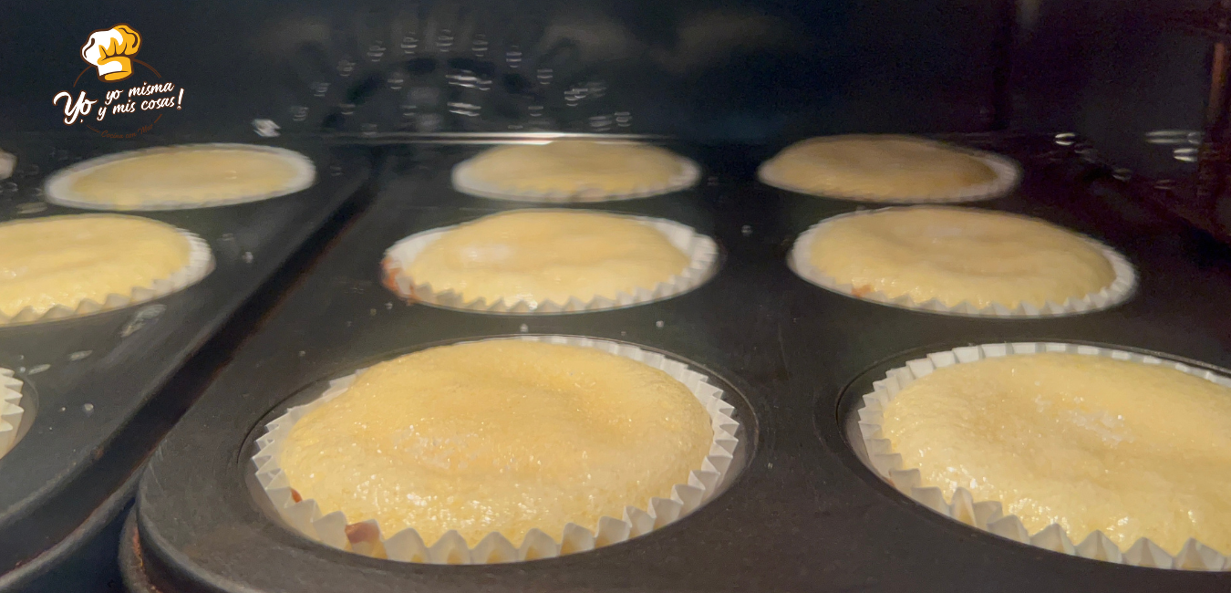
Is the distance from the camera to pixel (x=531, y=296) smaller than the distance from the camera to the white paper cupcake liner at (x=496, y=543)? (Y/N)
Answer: N
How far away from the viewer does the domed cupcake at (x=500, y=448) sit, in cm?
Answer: 15.7 cm
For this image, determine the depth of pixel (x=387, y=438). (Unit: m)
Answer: 0.160 m
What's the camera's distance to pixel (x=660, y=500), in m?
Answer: 0.148 m
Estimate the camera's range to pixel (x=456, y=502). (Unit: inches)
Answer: 5.7 in
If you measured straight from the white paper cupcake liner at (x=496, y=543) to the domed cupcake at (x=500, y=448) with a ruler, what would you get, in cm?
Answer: 2.0 cm
